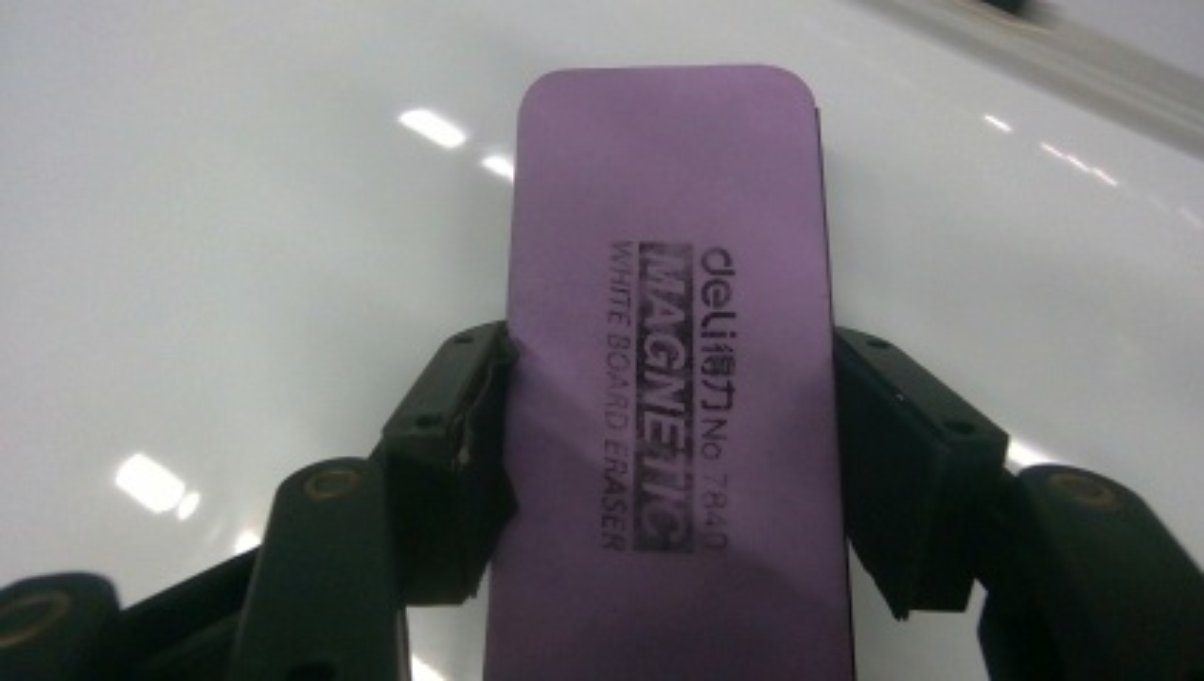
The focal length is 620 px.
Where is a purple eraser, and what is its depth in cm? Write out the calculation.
Position in the image: (671, 568)
Edges: (515, 373), (830, 373)
Size in the image = 830 − 515 = 315 px
True size ≈ 4.2 cm
Distance from the camera = focal length × true size ÷ size in the image = 620 × 4.2 ÷ 315 = 8.3 cm
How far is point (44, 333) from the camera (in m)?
0.12
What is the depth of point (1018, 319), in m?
0.12
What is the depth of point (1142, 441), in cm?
12.0
